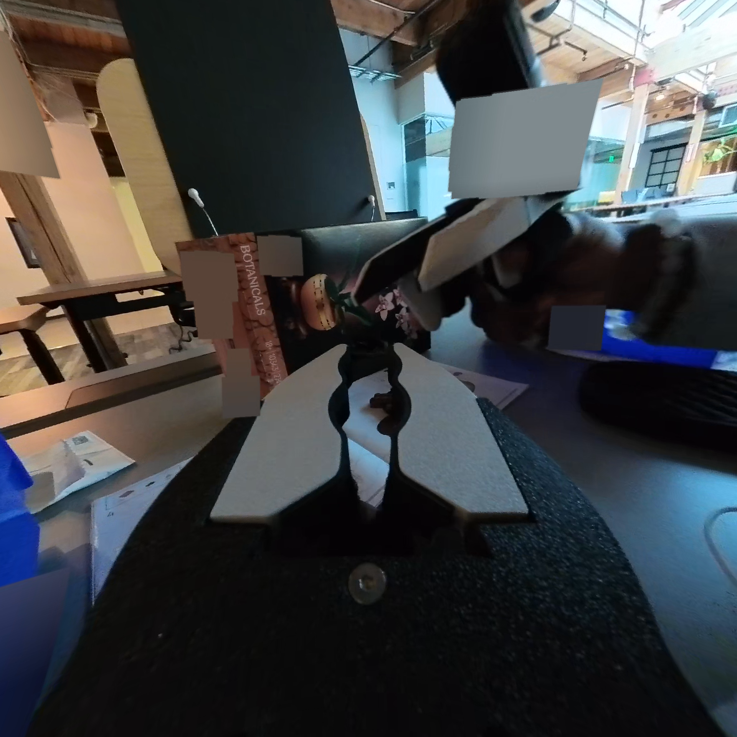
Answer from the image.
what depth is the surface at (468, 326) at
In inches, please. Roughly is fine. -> That's 23 in.
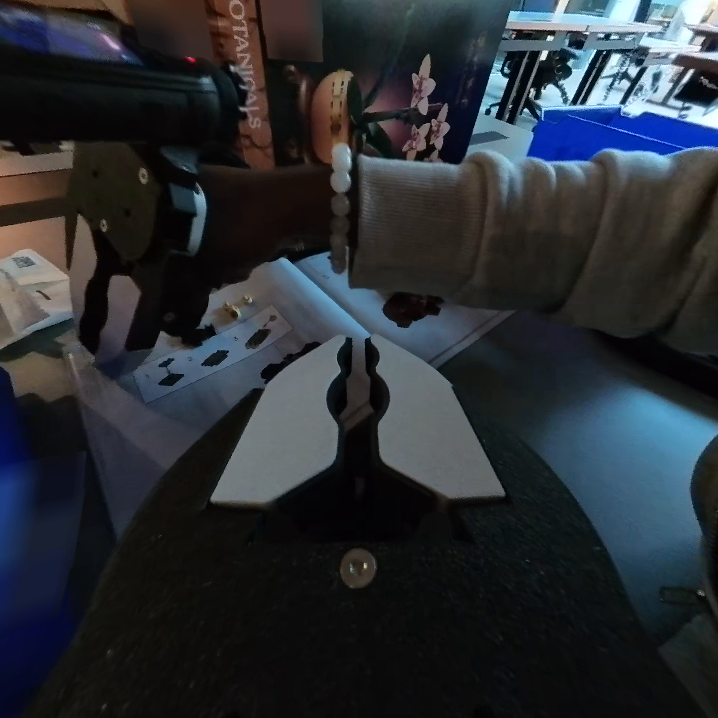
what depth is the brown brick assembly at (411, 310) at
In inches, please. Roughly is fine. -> That's 11 in.
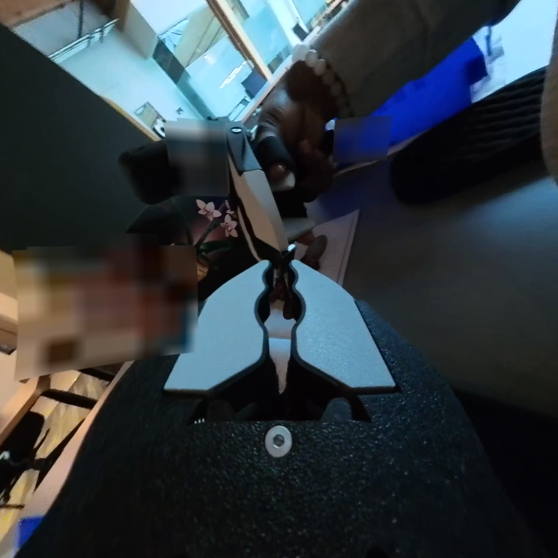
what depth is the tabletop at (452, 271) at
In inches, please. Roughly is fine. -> That's 8 in.
